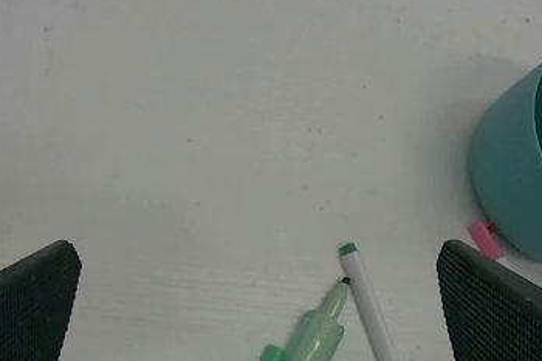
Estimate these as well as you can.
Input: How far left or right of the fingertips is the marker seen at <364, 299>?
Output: About 63 mm to the right.
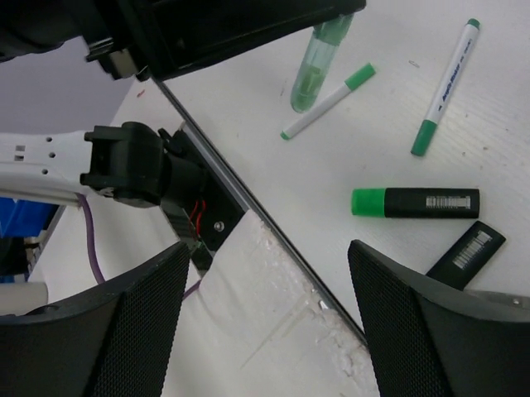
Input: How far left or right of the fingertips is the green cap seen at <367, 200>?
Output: About 89 mm to the right.
